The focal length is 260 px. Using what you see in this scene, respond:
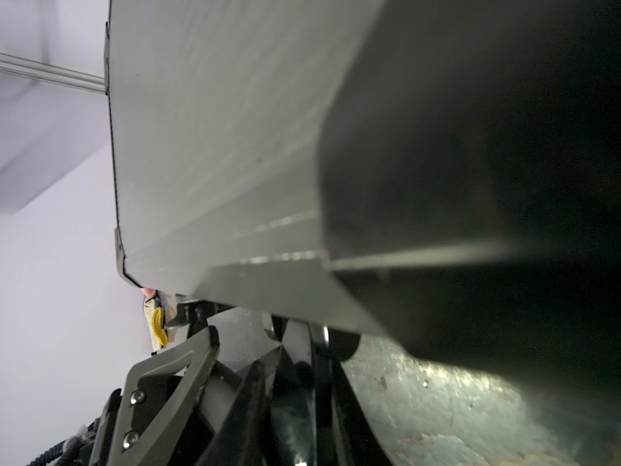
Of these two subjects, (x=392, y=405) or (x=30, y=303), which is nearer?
(x=392, y=405)

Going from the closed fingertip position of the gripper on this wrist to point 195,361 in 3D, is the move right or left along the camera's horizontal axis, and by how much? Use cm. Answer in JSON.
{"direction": "left", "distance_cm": 5.7}

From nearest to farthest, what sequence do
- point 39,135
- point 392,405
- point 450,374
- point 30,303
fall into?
point 450,374
point 392,405
point 30,303
point 39,135

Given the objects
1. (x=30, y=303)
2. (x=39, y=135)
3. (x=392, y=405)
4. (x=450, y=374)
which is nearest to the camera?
(x=450, y=374)

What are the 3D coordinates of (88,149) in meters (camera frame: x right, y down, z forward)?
(-0.611, -0.215, 0.667)

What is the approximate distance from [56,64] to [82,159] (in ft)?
0.779

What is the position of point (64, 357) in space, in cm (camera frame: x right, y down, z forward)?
(-58.7, 27.7, 58.3)

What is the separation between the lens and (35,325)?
0.559m

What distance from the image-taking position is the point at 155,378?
145mm

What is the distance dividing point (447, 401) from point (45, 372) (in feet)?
2.740

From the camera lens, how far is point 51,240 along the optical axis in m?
0.597

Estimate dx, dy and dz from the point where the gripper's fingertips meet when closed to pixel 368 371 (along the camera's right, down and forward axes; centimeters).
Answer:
(3.8, 2.1, 5.0)

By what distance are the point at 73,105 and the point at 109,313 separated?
534 millimetres

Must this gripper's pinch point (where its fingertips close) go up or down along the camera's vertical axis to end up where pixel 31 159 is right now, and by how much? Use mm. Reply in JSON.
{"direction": "up", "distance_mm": 218}

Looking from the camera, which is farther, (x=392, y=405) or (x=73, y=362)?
(x=73, y=362)

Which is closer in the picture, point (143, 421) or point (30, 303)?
point (143, 421)

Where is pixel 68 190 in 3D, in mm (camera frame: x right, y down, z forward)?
(-631, -103, 631)

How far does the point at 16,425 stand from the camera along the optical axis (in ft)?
1.721

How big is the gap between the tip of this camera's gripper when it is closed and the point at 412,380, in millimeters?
65

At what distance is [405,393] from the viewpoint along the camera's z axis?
0.131m

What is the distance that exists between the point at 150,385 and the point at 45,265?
2.312 feet

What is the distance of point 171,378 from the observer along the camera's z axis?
5.72 inches

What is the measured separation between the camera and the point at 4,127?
57.3 centimetres

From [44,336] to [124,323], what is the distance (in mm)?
158

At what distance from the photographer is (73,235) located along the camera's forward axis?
0.623 meters

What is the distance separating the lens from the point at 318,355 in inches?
3.19

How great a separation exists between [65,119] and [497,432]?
974 millimetres
